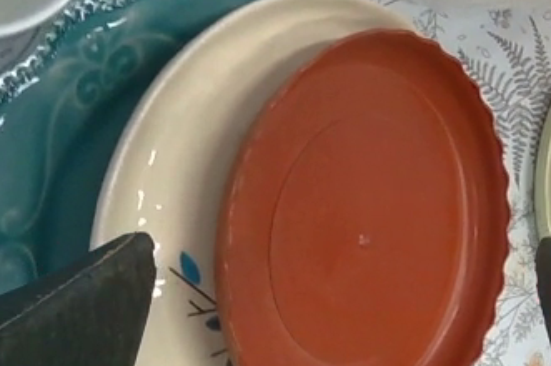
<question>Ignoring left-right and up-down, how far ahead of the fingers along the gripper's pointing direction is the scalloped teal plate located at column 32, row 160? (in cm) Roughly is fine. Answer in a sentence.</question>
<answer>The scalloped teal plate located at column 32, row 160 lies ahead of the gripper tips, along the gripper axis, by 5cm.</answer>
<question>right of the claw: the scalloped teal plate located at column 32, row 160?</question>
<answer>Nope</answer>
